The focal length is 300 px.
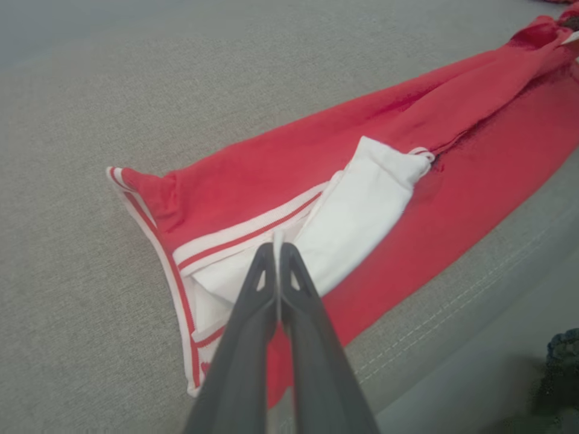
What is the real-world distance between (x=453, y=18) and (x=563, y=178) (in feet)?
0.737

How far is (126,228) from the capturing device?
191 millimetres

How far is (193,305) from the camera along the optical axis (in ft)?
0.536

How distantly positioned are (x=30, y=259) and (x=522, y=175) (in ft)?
1.164

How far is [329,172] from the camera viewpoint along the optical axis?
0.678 feet

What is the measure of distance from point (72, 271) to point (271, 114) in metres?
0.183

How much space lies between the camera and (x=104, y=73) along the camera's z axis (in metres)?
0.284

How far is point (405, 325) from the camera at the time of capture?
18.1 cm

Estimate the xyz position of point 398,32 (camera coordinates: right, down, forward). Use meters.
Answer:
(0.116, -0.197, 0.320)

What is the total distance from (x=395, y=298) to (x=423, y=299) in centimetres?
2.1

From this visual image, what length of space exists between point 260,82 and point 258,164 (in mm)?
105

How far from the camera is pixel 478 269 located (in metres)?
0.202

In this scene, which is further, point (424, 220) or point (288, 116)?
point (288, 116)

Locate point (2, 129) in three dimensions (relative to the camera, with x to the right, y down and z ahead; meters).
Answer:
(-0.249, -0.077, 0.244)

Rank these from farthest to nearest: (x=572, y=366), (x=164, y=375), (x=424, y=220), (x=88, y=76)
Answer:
(x=572, y=366) → (x=88, y=76) → (x=424, y=220) → (x=164, y=375)

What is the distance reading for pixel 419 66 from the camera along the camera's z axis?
0.286 m

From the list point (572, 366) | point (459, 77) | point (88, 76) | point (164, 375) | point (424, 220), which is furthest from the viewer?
point (572, 366)

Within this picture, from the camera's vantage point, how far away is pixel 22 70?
302mm

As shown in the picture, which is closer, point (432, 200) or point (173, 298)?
point (173, 298)

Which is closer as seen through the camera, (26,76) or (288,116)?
(288,116)

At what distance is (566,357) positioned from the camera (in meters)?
0.417

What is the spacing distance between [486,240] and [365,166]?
0.402 feet

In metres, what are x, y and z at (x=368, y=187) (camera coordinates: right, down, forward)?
(0.040, -0.015, 0.153)
